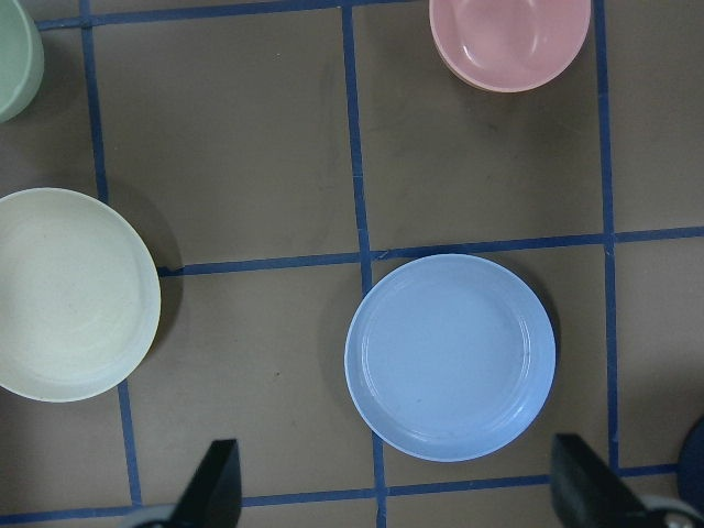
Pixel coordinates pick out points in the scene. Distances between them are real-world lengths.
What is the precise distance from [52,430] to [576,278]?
0.542 m

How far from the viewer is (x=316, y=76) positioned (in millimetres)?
482

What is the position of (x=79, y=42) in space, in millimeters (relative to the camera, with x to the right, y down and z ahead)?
(-257, -208, 477)

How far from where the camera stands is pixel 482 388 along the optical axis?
0.507m

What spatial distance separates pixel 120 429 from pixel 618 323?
50.6 centimetres

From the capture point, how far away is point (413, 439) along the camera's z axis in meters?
0.505

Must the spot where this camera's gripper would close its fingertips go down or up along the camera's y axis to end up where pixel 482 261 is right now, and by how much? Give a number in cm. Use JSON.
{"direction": "up", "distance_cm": 6.0}

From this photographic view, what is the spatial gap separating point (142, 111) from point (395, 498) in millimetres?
454

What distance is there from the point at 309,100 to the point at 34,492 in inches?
18.86

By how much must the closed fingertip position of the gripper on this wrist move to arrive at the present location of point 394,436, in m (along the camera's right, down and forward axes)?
(0.027, 0.111, 0.341)

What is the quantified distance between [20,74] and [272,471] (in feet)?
1.459

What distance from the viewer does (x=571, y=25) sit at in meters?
0.441

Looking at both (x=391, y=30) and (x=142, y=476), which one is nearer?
(x=391, y=30)

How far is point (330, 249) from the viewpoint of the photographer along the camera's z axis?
49.7 centimetres

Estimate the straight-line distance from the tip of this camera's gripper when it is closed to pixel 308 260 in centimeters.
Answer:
34.7

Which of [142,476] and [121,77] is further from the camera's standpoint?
[142,476]

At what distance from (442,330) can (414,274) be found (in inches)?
2.53

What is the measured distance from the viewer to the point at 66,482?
51.4 cm

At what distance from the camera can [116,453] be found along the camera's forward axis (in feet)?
1.679

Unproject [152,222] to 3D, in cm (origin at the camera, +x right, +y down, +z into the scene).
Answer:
(-19.4, -4.0, 49.2)

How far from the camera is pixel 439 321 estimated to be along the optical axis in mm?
500

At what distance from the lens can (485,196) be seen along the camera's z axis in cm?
49.4

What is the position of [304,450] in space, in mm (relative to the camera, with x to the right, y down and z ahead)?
(-50, 187, 514)

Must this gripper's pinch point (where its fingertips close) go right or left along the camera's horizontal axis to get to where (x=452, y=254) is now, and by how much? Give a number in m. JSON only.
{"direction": "right", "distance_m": 0.080}
